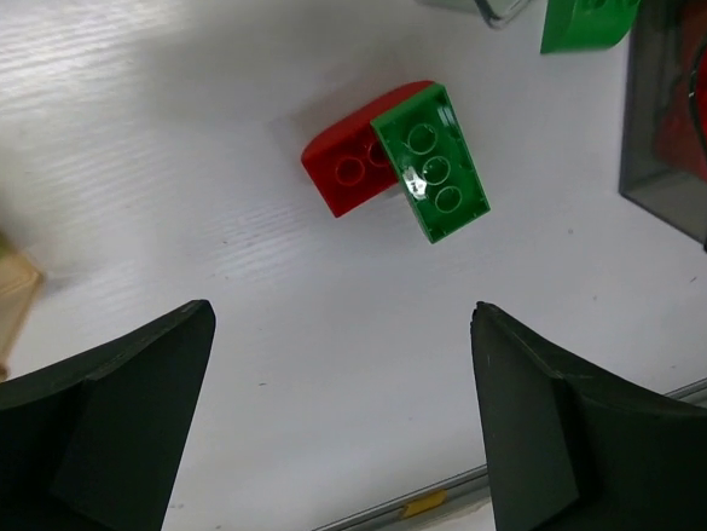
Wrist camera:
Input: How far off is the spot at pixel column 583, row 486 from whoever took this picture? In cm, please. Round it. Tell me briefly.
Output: Estimated at 7 cm.
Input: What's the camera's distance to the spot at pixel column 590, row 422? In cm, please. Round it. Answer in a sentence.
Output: I'd estimate 7 cm.
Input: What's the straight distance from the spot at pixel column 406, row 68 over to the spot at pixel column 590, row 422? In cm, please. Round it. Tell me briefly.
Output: Roughly 18 cm.
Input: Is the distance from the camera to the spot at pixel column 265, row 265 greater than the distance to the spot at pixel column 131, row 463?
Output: Yes
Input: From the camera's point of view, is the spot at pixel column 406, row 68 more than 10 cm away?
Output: Yes
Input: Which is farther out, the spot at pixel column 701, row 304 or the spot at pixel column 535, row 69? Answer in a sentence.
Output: It would be the spot at pixel column 701, row 304.
